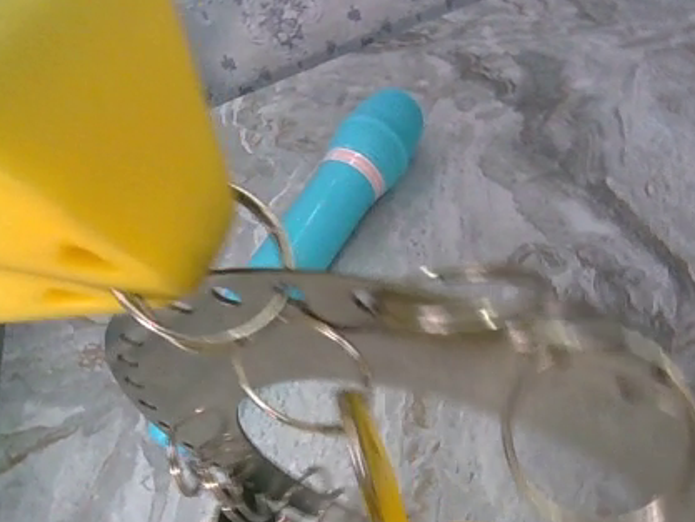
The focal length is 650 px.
Query: what is distance of pixel x=80, y=279 to the camera
A rough figure will do.
Result: 7 cm
Query: what is distance of pixel x=69, y=276 to the camera
A rough figure will do.
Result: 7 cm
Query: what is distance of pixel x=347, y=474 to the camera
A rough figure will do.
Result: 25 cm
